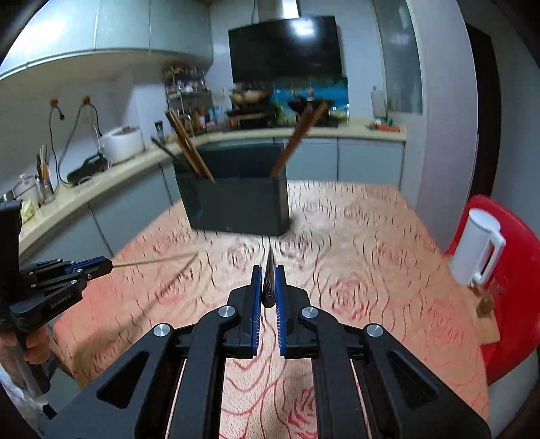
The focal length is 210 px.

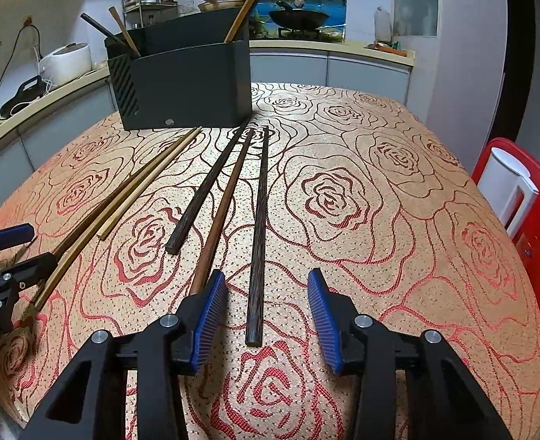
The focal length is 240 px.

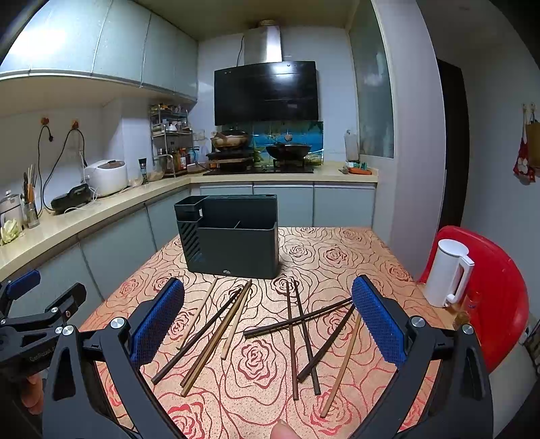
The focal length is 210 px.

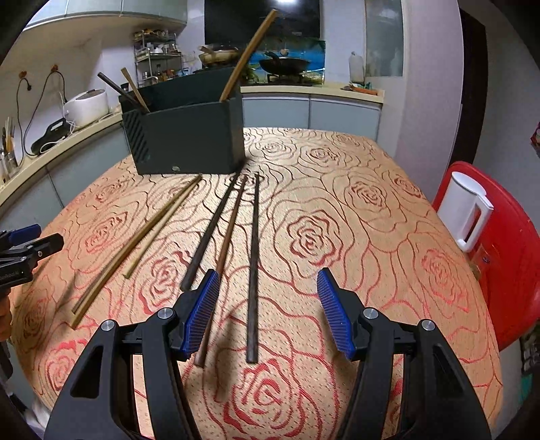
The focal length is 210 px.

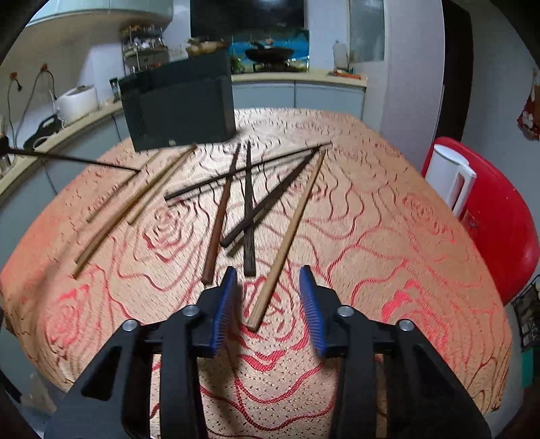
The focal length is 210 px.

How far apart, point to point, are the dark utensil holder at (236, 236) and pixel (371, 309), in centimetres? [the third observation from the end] approx 33.2cm
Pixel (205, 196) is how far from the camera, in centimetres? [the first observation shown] Maybe 37.9cm.
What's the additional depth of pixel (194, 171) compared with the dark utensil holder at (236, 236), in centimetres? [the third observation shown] It's 114.7cm farther away.
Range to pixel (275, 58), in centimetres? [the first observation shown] Depth: 118.8cm.
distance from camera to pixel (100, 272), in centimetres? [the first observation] 17.1cm, roughly.
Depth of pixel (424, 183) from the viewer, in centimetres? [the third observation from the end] Somewhere near 79.5cm.
